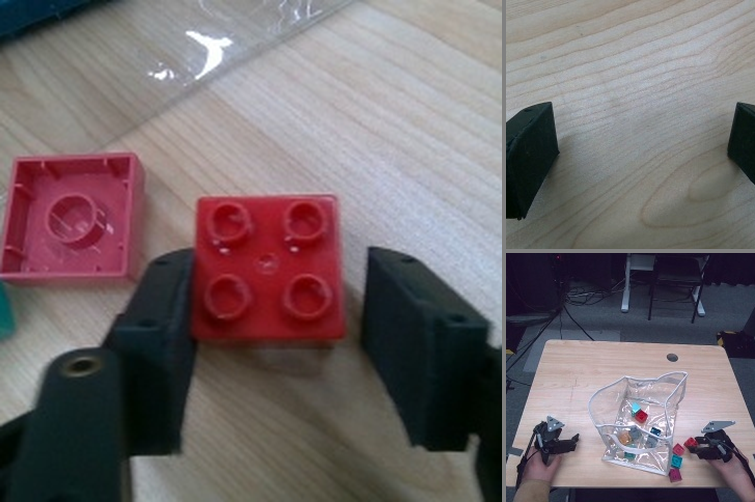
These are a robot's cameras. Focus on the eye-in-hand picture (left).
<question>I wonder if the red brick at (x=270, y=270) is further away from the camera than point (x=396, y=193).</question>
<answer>no</answer>
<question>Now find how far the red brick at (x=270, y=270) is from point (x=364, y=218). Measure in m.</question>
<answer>The distance is about 0.042 meters.</answer>
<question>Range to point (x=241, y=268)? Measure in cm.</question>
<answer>Looks like 8.7 centimeters.</answer>
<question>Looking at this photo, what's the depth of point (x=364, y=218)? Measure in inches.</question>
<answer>Roughly 4.6 inches from the viewpoint.</answer>
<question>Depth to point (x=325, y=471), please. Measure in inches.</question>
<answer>Depth: 4.0 inches.</answer>
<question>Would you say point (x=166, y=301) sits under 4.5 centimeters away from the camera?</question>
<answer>no</answer>
